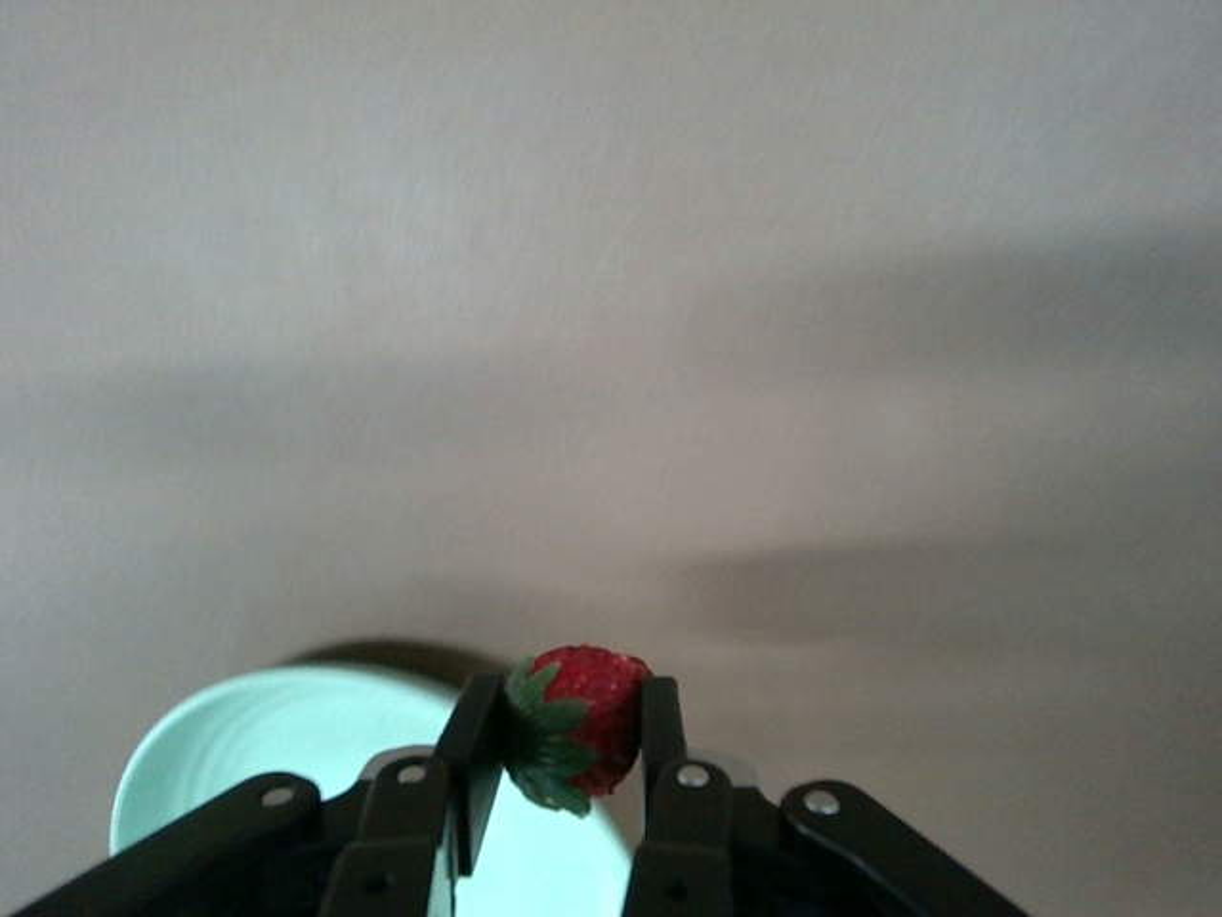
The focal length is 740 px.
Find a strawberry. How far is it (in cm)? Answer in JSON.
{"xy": [575, 696], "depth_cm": 14.5}
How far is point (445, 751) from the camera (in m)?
0.127
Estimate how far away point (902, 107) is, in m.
0.185
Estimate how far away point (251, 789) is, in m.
0.110
